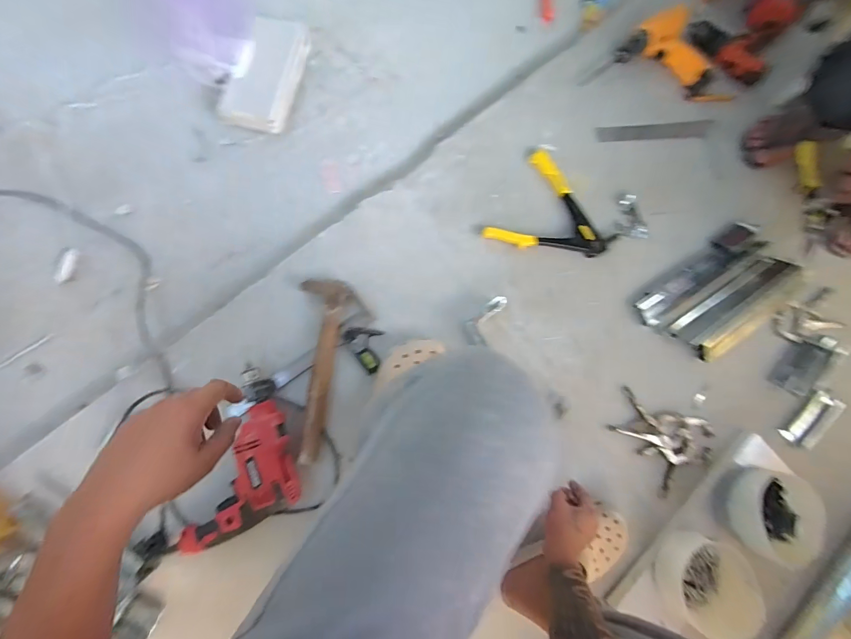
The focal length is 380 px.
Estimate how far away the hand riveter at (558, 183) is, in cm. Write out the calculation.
Edges: (480, 232), (618, 235)
Real size: about 28.7 cm
Apparent size = sqrt((618 - 480)^2 + (235 - 232)^2) = 138 px
Distance = focal length * real size / apparent size = 380 * 28.7 / 138 = 79.0 cm
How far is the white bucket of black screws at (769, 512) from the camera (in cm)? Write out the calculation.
Edges: (727, 517), (826, 517)
Real size: about 18.5 cm
Apparent size = 826 - 727 = 99 px
Distance = focal length * real size / apparent size = 380 * 18.5 / 99 = 71.0 cm
